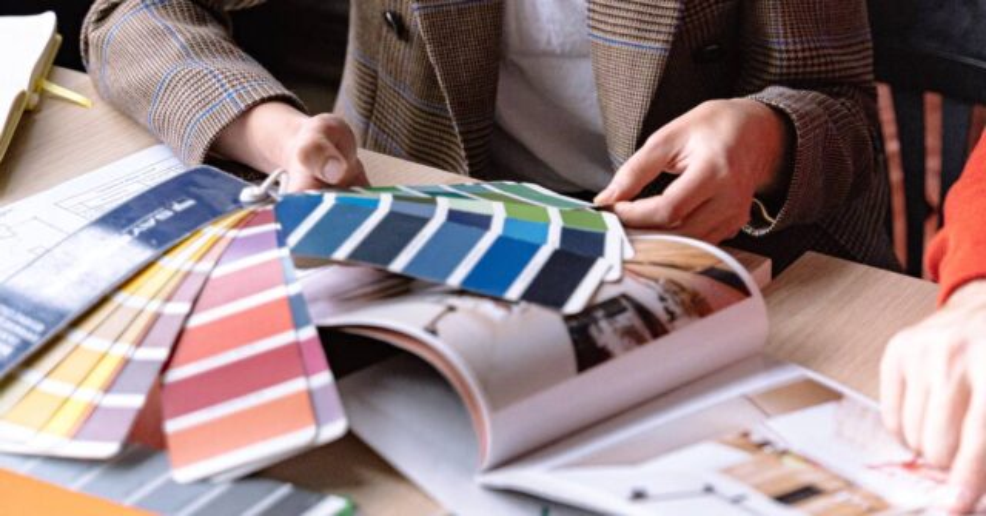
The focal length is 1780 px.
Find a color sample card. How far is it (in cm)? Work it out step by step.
Pixel: (464, 237)
Endpoints: (279, 216), (624, 256)
Span in the image = sqrt((624 - 279)**2 + (256 - 216)**2) = 347 px
Real span ~ 22.0 cm
Depth = focal length * real span / span in the image = 1780 * 22.0 / 347 = 112.9 cm
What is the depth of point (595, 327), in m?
1.052
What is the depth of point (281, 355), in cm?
106.8
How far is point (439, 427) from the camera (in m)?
1.058
